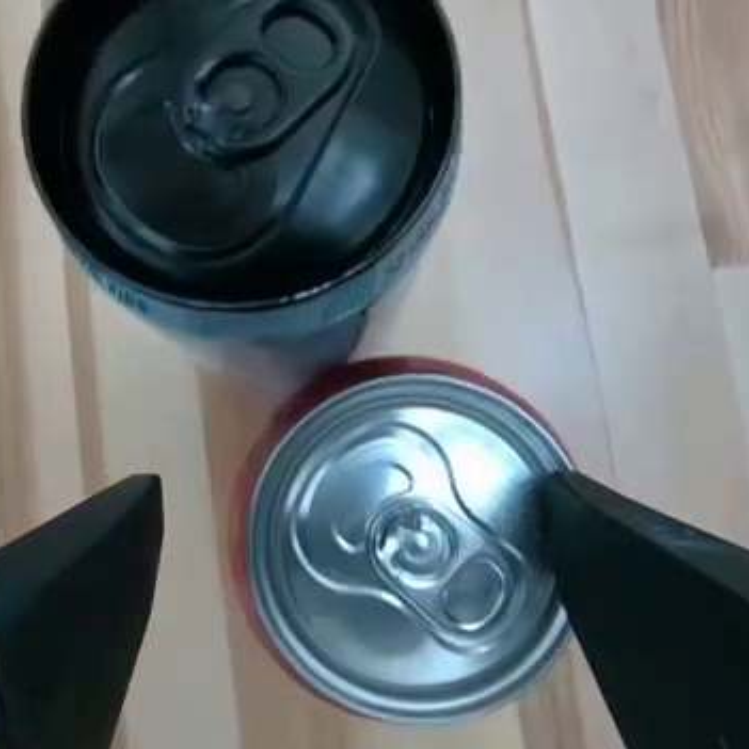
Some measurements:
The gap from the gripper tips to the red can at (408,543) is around 0.4 in.
